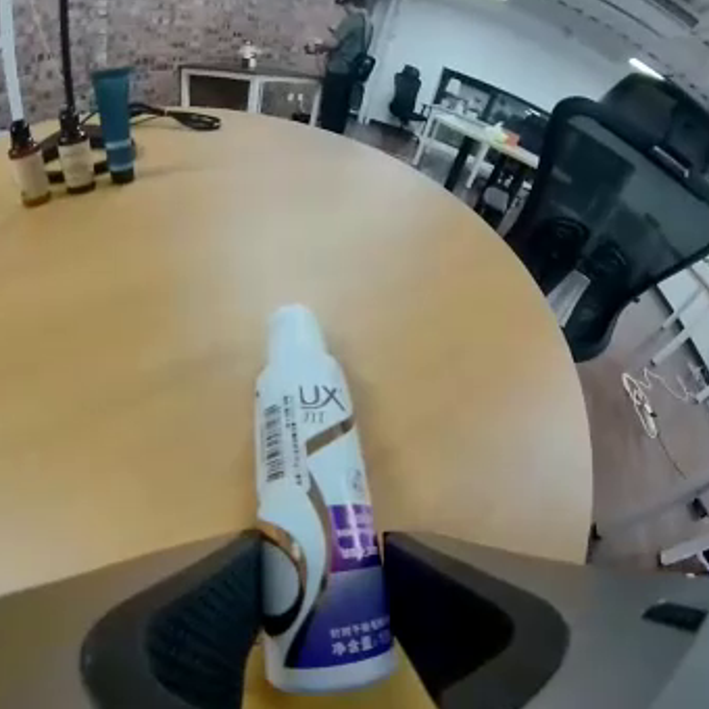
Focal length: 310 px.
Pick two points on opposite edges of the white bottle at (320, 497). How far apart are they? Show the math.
Physical size ≈ 3.5 cm
Endpoints: (259, 501), (367, 495)
Size in the image = √((367 - 259)² + (501 - 495)²) = 108 px
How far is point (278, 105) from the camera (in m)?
3.135
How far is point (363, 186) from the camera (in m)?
0.369
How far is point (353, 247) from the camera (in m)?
0.263
